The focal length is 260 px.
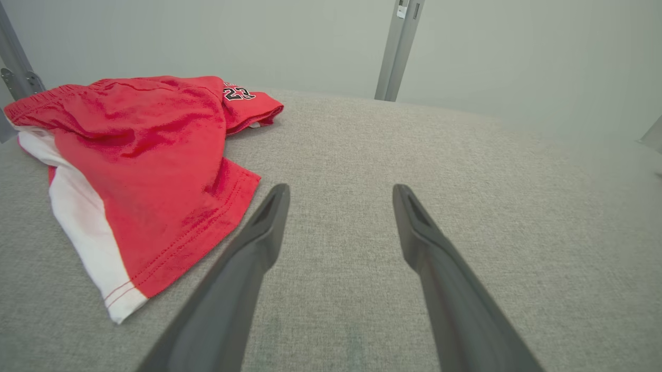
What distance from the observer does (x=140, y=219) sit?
0.17 metres

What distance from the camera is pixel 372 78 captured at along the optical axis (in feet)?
2.36

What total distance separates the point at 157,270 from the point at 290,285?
0.08 m

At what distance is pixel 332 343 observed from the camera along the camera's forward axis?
0.15m

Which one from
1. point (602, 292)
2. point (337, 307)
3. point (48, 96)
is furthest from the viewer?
point (48, 96)

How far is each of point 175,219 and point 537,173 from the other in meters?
0.37

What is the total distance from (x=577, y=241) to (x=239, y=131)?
0.34 m

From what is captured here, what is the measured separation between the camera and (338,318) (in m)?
0.16

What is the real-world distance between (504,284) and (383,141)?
0.19 meters

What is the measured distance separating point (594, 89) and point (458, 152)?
32.97 inches

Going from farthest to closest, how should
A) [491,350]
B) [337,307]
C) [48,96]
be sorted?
[48,96]
[337,307]
[491,350]

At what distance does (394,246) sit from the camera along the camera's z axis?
199 millimetres

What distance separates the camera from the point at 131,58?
665 millimetres

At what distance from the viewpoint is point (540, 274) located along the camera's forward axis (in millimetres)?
195

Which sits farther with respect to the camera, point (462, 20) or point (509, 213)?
point (462, 20)

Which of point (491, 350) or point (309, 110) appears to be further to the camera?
point (309, 110)

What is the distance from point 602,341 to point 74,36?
109.5 cm

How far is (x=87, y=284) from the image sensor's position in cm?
15.6

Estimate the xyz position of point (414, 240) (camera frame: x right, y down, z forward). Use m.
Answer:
(0.026, 0.017, 0.080)

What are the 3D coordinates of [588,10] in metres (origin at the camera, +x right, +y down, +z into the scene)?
(0.677, -0.459, 0.607)

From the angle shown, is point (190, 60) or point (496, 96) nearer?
point (190, 60)

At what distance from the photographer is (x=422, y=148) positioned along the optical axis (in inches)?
12.04

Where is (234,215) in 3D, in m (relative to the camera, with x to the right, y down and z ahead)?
(-0.073, 0.022, 0.197)
